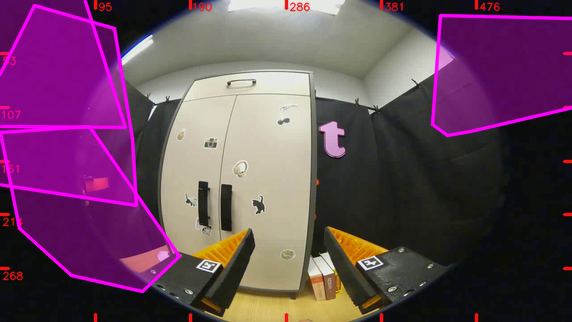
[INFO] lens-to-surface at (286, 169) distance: 39.2 centimeters.
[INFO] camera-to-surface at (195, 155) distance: 39.5 centimeters.
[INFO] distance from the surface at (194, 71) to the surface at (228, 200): 272.8 centimeters.
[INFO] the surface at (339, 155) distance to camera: 105.2 centimeters.
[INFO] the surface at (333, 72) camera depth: 218.2 centimeters.
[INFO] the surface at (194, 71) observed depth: 158.2 centimeters.
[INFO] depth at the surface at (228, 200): 34.9 centimeters.
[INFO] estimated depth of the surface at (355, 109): 119.0 centimeters.
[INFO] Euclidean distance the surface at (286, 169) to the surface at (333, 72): 290.3 centimeters.
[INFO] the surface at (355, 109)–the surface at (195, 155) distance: 137.7 centimeters.
